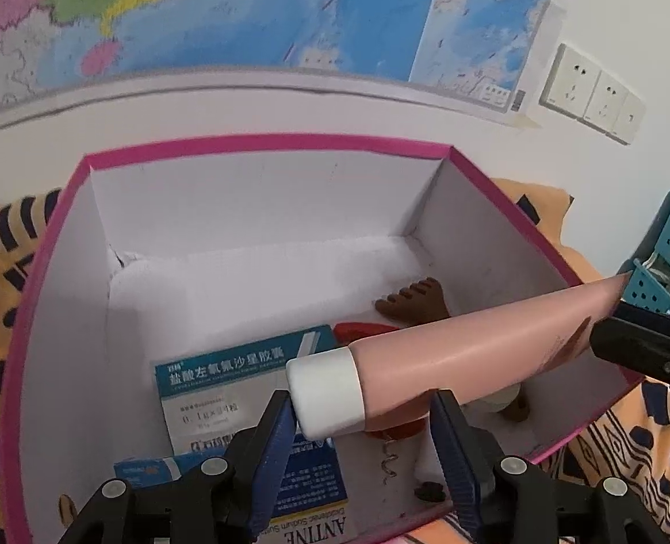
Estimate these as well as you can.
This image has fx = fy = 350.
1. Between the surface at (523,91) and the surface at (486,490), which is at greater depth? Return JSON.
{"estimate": "surface at (523,91)"}
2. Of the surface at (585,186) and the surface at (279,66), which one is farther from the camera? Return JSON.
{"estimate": "surface at (585,186)"}
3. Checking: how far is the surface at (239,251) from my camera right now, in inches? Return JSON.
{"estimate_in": 11.6}
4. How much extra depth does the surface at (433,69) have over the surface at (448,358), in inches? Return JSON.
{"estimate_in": 6.9}
